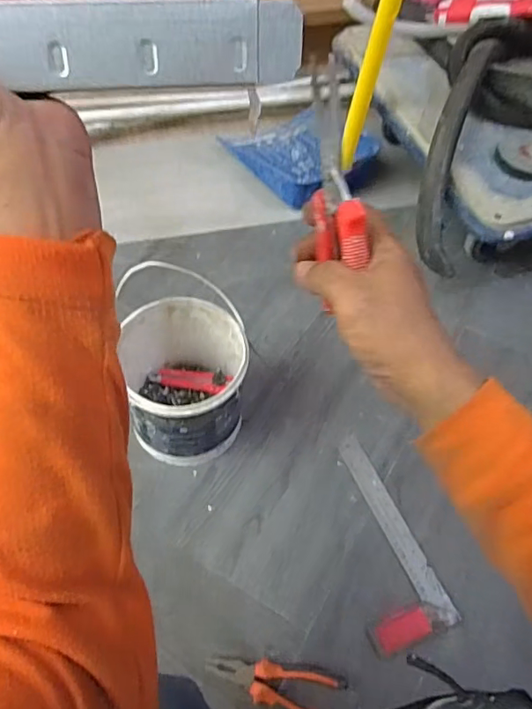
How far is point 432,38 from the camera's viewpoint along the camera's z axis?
41.23 inches

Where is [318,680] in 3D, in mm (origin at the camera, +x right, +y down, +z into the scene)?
(67, 419, 632)

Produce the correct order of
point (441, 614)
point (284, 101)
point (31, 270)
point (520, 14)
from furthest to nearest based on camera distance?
point (284, 101)
point (520, 14)
point (441, 614)
point (31, 270)

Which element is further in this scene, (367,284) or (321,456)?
(321,456)

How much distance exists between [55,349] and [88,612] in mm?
143

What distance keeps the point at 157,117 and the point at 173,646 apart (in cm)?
109.5

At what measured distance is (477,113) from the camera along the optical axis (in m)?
0.954

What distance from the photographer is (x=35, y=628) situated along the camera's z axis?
241 mm

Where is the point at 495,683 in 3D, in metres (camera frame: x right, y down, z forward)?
(0.288, 0.415, 0.632)

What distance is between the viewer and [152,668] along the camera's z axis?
28.5 cm

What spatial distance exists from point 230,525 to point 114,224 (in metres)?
0.672

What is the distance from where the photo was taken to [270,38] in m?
0.286

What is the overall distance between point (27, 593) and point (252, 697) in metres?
0.480

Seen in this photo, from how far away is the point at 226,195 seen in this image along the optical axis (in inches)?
43.18

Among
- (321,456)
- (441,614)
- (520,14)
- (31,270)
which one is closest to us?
(31,270)

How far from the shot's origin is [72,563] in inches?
10.73

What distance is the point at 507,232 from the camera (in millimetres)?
835

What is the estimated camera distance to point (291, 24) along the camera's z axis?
0.284m

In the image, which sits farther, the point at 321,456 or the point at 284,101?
the point at 284,101

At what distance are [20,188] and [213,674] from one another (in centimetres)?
61.7

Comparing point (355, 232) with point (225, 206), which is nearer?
point (355, 232)

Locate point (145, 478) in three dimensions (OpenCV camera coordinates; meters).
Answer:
(-0.184, 0.191, 0.764)

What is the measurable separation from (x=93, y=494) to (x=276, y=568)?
0.508 metres
